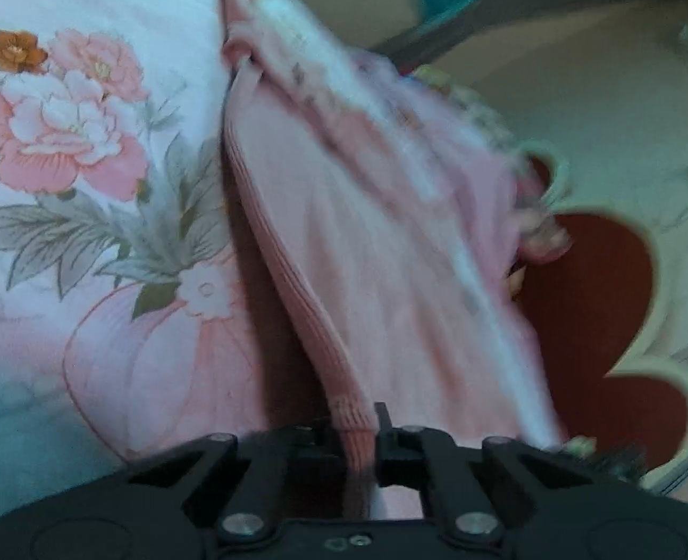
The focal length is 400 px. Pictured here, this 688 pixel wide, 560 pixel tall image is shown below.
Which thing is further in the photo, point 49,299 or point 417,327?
point 417,327

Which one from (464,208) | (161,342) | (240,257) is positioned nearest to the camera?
(161,342)

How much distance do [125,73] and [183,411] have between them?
0.137m

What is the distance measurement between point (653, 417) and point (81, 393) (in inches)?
51.47

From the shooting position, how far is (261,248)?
14.2 cm

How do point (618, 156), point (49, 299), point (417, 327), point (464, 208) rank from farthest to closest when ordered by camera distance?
point (618, 156)
point (464, 208)
point (417, 327)
point (49, 299)

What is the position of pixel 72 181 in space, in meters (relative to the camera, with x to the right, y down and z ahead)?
(-0.076, -0.029, 0.089)

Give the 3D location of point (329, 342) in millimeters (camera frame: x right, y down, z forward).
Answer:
(-5, 21, 131)

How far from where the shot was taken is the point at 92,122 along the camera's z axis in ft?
0.343

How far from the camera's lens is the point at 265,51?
27.8cm

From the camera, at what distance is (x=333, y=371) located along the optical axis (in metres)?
0.128

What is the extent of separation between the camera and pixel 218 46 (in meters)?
0.235

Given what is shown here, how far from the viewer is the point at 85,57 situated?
0.112 meters

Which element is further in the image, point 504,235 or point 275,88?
point 504,235

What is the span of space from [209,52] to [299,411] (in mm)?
222

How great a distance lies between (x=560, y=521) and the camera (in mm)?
51

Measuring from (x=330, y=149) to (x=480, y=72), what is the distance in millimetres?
2064

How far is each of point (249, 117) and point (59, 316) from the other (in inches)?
6.60

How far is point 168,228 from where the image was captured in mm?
117

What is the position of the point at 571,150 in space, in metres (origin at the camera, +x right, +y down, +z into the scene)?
(0.963, -0.580, 1.435)

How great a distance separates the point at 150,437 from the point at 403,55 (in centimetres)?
201.6

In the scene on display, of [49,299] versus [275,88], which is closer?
[49,299]

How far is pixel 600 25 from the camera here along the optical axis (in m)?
1.615
